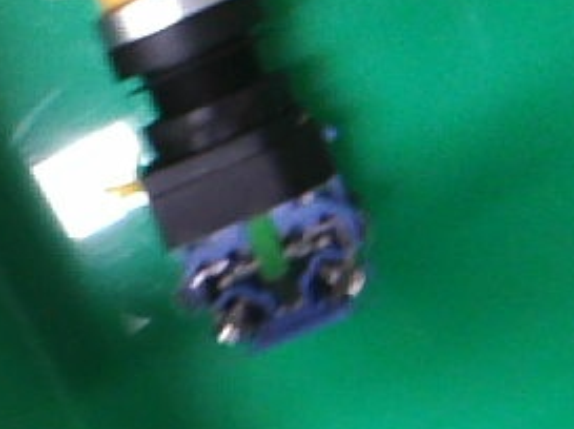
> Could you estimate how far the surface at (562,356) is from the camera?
~8.8 inches.
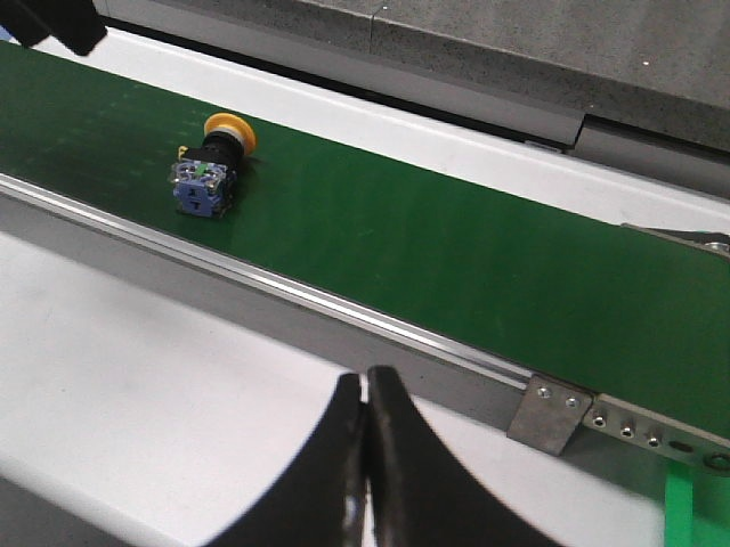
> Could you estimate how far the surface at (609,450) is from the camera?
~13.5 inches.
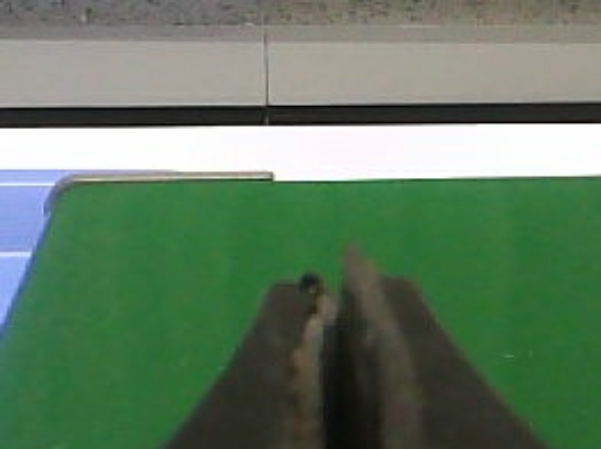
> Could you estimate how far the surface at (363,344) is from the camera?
~3.8 inches.
